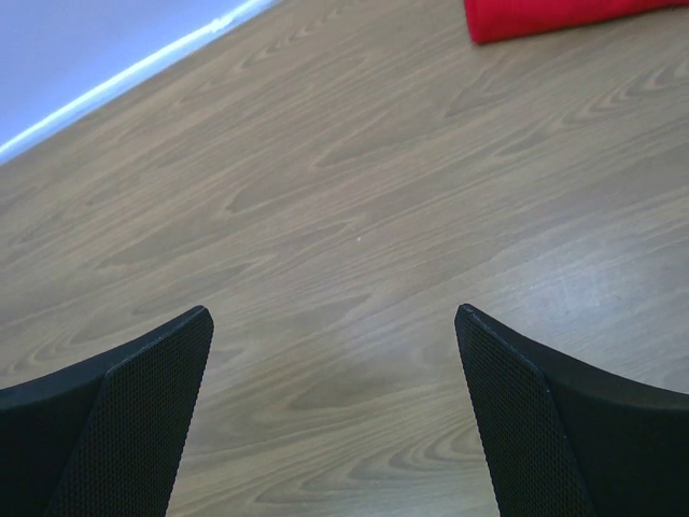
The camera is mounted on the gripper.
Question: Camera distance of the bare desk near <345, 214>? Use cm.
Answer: 40.1 cm

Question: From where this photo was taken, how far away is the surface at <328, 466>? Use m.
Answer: 0.349 m

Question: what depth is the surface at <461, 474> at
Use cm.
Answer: 31.4 cm

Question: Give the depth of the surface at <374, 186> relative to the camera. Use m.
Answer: 0.397 m

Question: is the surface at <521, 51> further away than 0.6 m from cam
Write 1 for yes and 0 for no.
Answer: 0

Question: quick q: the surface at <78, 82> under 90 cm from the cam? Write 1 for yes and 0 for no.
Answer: 1

